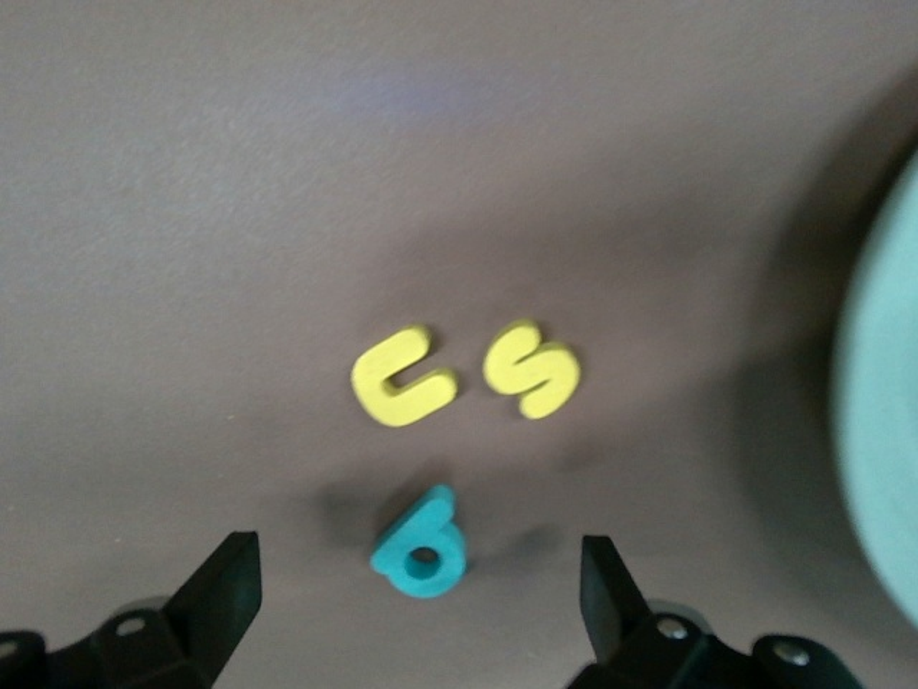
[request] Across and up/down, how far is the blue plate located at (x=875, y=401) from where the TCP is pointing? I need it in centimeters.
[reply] 10.4 cm right, then 5.2 cm up
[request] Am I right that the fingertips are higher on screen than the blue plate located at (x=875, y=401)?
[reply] no
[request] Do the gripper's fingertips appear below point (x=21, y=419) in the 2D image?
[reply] yes
